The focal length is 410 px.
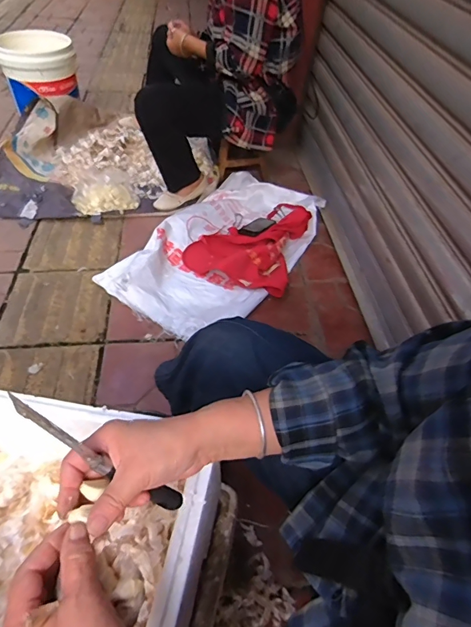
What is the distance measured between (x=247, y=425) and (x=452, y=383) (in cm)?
17.2

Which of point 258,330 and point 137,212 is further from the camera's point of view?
point 137,212

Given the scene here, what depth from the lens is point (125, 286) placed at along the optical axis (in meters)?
1.20

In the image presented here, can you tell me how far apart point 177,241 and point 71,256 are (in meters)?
0.36

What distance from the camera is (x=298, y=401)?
1.203 feet

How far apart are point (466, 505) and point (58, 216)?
1563 mm

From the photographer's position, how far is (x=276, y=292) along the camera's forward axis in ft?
4.14

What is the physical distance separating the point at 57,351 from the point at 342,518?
0.91 m

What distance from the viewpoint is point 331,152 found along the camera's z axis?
4.916ft

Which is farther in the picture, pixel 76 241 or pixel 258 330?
pixel 76 241

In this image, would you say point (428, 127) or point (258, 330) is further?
point (428, 127)

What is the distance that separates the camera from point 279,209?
1586mm

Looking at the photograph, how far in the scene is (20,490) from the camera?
567 mm

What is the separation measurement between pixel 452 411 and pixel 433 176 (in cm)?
81.5

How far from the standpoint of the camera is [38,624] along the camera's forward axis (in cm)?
26.2

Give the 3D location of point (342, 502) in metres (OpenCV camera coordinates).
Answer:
(0.108, 0.192, 0.413)

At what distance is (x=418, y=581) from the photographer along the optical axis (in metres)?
0.24

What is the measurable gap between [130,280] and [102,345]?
0.21m

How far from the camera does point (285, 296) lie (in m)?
1.27

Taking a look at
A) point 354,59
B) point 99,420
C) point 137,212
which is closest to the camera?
point 99,420

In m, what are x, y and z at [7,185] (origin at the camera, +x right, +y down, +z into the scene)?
(-0.881, -0.496, 1.580)

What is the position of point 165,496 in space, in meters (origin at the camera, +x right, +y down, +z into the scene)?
(-0.065, 0.171, 0.382)

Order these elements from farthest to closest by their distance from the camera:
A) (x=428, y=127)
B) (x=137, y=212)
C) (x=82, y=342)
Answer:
1. (x=137, y=212)
2. (x=82, y=342)
3. (x=428, y=127)
